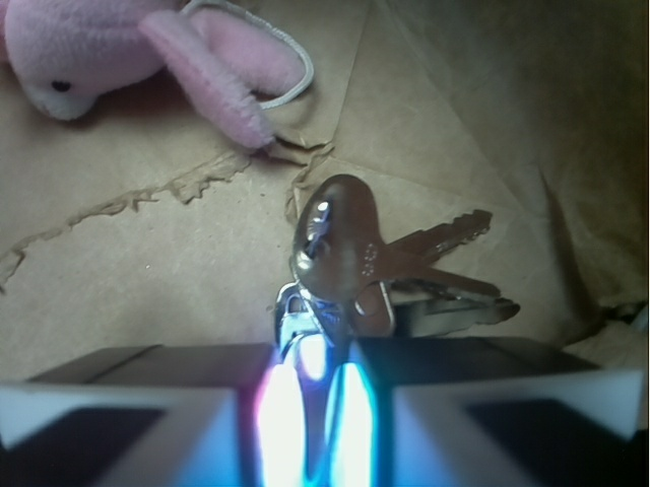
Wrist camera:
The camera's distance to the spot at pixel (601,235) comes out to 7.2 cm.
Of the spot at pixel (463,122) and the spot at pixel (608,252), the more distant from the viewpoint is the spot at pixel (463,122).
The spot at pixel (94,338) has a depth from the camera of 7.1 cm.
